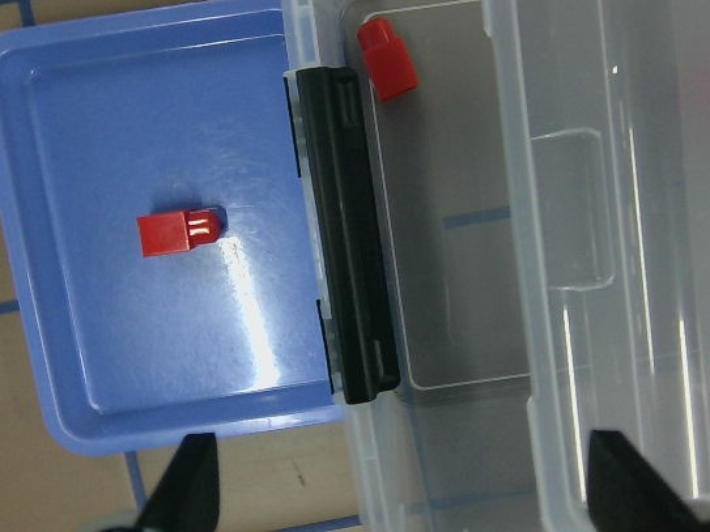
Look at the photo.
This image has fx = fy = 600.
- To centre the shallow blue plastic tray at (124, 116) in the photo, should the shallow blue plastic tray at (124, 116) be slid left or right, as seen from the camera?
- right
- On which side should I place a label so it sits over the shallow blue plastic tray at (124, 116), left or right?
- left
